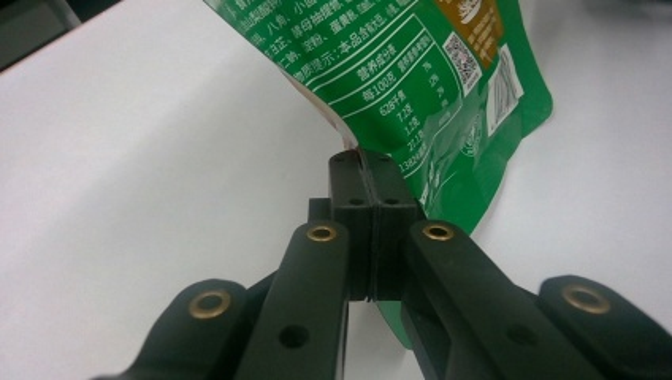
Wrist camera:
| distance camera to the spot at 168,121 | 231 millimetres. |
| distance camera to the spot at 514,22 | 158 millimetres. |
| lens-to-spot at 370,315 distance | 134 millimetres. |
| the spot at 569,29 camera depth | 241 millimetres. |
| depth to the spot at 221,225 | 171 millimetres. |
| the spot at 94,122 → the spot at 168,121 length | 59 millimetres. |
